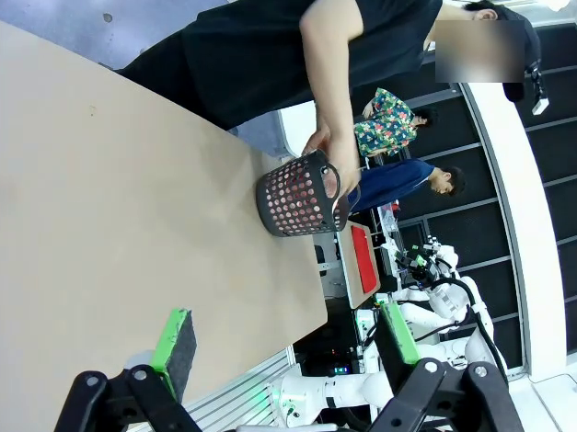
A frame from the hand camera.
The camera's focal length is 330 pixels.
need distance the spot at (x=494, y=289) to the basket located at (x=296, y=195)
377.9 centimeters
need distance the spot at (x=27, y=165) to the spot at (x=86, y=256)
15.2 centimeters
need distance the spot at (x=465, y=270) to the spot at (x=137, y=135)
405.8 centimeters
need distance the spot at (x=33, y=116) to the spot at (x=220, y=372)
55.5 centimeters
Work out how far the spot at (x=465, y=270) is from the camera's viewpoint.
368.3 centimeters
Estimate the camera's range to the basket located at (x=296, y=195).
84.3 centimeters
